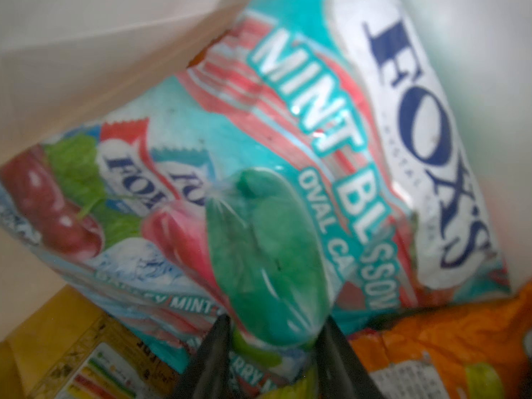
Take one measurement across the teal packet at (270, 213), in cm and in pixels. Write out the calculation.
Physical size ≈ 13.2 cm
Edges: (115, 316), (445, 97)
Size in the image = sqrt((445 - 115)^2 + (316 - 97)^2) = 396 px
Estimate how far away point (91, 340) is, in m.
0.096
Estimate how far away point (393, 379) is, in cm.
8.3
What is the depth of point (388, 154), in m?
0.062
